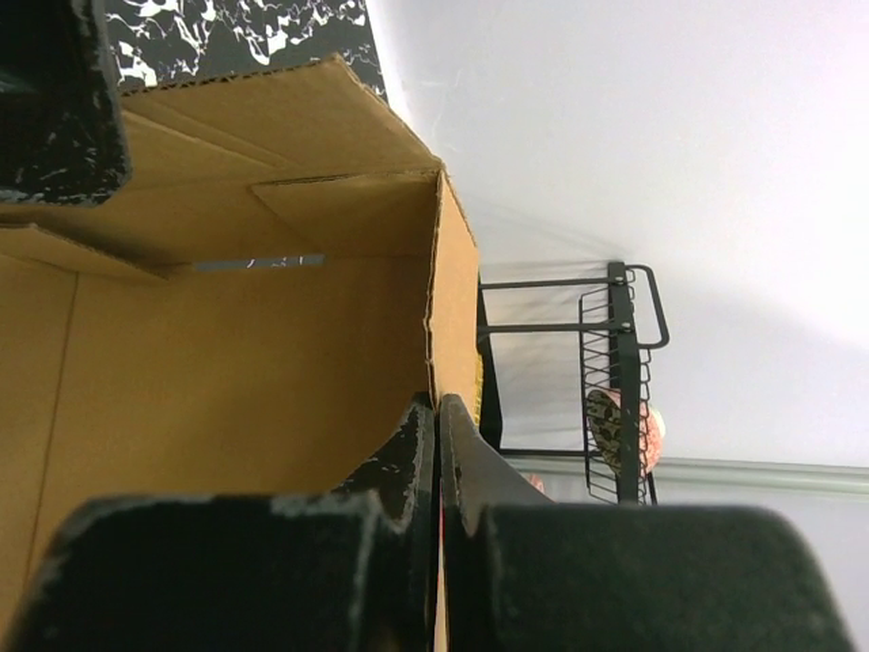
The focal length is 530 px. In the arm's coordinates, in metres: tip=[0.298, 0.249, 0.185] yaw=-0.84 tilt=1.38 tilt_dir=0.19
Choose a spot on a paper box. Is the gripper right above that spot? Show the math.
Paper box: at (160, 372)
Going straight down, the gripper lands at: (42, 403)
Offset right in the image ≈ 0.016 m
Offset up in the image ≈ 0.011 m
Image right, in the arm's axes = (cos(yaw), sin(yaw)) = (cos(-0.84), sin(-0.84)) = (0.667, -0.745)
Image up, in the arm's axes = (-sin(yaw), cos(yaw)) = (0.745, 0.667)
Move = offset right × image right + offset up × image up = 0.016 × (0.667, -0.745) + 0.011 × (0.745, 0.667) = (0.019, -0.005) m
New position = tip + move = (0.298, 0.249) + (0.019, -0.005) = (0.317, 0.244) m
Length of the move = √(0.019² + (-0.005)²) = 0.01965 m
Lined up (within 0.02 m)? 0.01965 < 0.02, so yes
